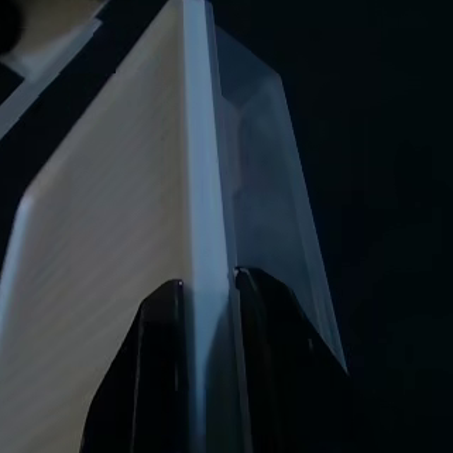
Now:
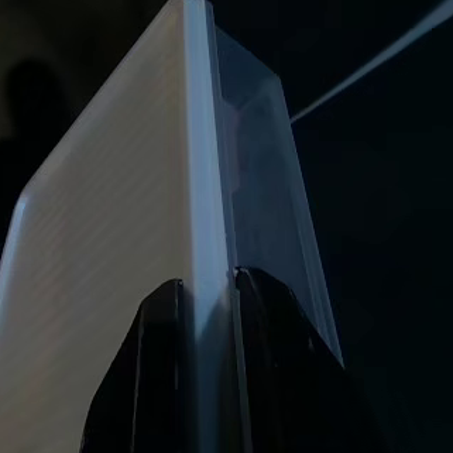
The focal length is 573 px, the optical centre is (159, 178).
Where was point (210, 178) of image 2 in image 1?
moved
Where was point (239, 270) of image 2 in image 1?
on the gripper
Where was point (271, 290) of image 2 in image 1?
on the gripper
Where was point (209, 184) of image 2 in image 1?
moved
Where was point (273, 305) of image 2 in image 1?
on the gripper
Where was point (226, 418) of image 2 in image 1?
on the gripper
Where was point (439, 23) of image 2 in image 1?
out of view
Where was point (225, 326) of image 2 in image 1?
on the gripper
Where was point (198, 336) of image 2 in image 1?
on the gripper
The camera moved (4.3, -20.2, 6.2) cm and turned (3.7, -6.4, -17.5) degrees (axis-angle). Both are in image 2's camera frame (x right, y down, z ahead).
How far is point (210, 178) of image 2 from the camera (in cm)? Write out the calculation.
Match in image 1: it moved, so can't triangulate
Estimated depth ~ 13.7 cm
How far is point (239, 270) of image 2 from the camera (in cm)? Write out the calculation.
Match in image 1: it moves with the camera, so can't triangulate
Estimated depth ~ 11.3 cm
